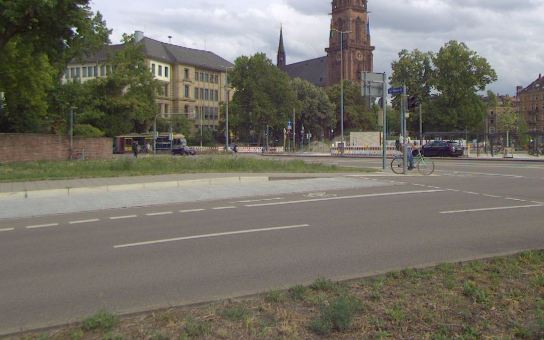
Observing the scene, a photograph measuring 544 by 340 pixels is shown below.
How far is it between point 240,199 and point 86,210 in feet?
11.0

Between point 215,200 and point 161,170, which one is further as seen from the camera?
point 161,170

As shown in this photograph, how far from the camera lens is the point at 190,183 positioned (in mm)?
15028

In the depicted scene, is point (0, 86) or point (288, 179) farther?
point (0, 86)

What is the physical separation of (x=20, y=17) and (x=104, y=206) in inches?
436

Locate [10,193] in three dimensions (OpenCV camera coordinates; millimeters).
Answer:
(-6682, 547, 13187)

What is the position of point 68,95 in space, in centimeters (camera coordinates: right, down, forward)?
(-2379, -850, 5890)

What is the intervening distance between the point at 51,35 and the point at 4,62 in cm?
1843

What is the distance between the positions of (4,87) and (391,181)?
113 feet

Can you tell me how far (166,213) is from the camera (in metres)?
9.74

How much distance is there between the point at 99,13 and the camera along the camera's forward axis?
5898cm

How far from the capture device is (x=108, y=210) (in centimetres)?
1073

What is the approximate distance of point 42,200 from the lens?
12.5m

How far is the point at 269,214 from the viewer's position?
29.6ft

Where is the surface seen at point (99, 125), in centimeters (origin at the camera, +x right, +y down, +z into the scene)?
(-1943, -490, 5682)

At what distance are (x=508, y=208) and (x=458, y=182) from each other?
5.00 meters

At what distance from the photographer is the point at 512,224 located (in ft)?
26.1

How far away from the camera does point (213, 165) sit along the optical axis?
68.1ft

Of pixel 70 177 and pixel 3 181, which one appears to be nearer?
pixel 3 181

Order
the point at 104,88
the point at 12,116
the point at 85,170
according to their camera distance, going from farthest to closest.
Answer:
the point at 12,116, the point at 104,88, the point at 85,170

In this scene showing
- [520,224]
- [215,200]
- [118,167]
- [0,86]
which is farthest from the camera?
[0,86]

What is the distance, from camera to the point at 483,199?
10.9 meters

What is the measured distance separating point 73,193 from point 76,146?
3549 centimetres
